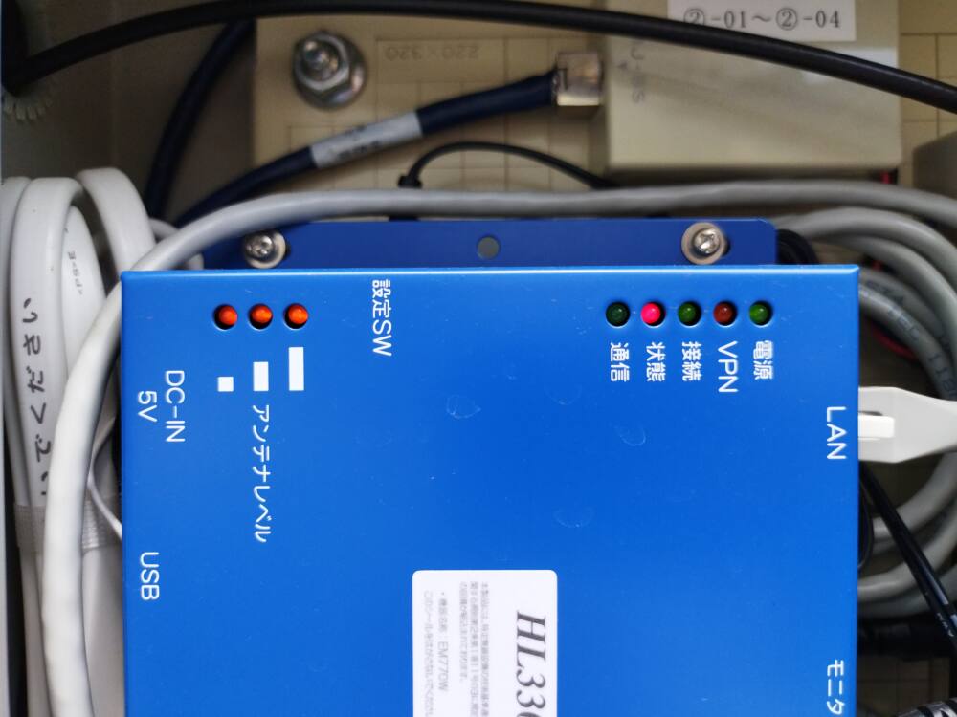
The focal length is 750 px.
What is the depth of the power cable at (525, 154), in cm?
16.6
